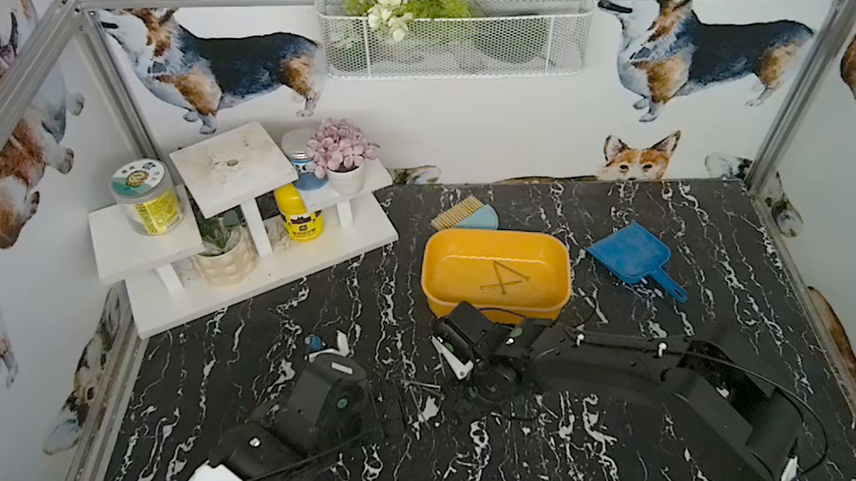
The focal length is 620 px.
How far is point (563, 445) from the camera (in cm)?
90.2
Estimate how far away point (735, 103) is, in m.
1.137
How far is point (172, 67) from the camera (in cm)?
106.1
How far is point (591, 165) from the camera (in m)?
1.259
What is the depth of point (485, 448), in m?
0.902
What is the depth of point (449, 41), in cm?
88.2
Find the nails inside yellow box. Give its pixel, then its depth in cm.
(523, 276), 110.1 cm
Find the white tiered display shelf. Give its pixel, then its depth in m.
(259, 229), 1.060 m
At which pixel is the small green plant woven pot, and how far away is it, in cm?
(228, 253), 103.0 cm
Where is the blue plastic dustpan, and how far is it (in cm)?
(635, 254), 113.4 cm
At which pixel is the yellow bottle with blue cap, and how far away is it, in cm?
(302, 225), 109.5 cm
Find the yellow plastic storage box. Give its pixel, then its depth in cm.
(518, 276), 110.0 cm
